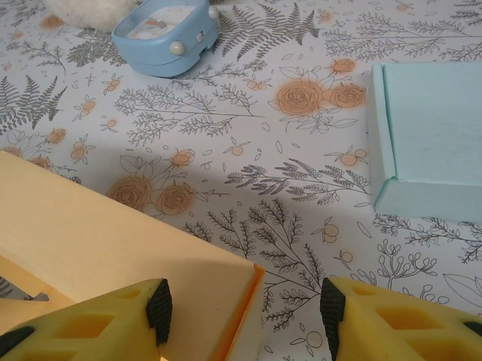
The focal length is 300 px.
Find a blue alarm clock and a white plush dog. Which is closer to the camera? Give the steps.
Blue alarm clock: pixel (161, 39), depth ≈ 25.9 cm
White plush dog: pixel (101, 15), depth ≈ 33.2 cm
Comparison: 25.9 < 33.2
Closer to the camera: blue alarm clock
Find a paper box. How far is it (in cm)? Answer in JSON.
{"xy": [74, 246], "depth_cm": 11.1}
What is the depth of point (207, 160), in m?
0.248
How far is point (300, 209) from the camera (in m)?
0.214
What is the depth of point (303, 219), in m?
0.210
